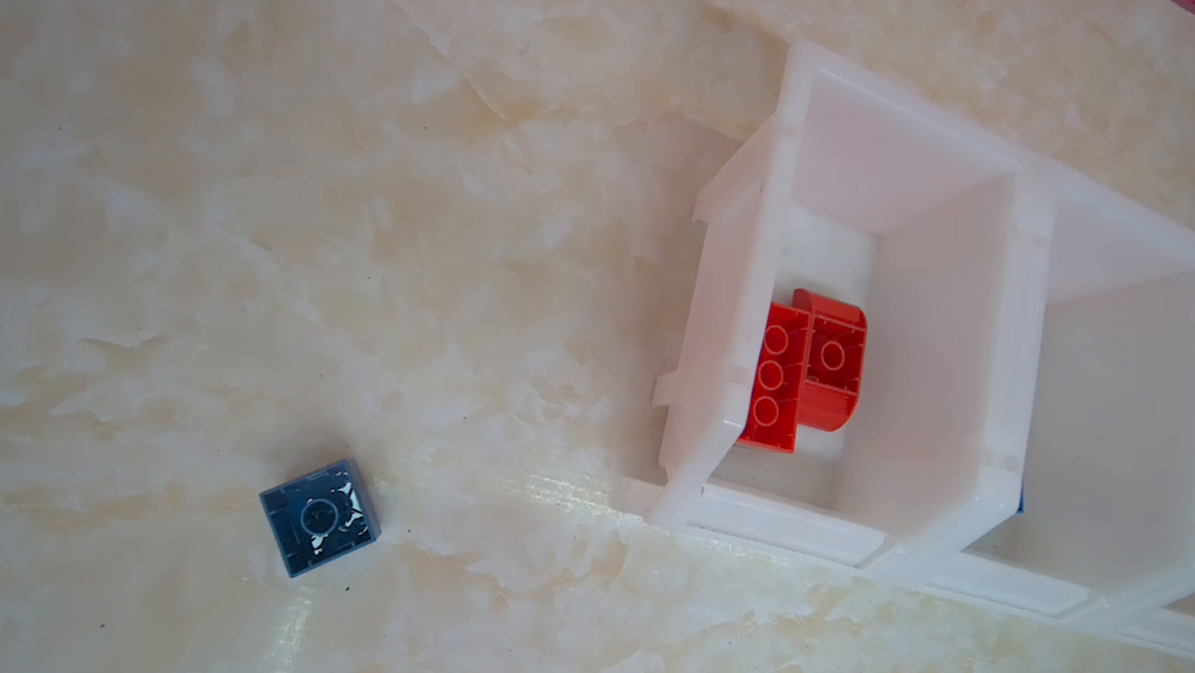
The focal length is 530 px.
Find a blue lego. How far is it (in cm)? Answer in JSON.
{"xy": [321, 515], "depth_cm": 20.3}
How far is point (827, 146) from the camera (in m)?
0.237
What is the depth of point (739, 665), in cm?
26.3
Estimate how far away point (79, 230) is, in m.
0.209
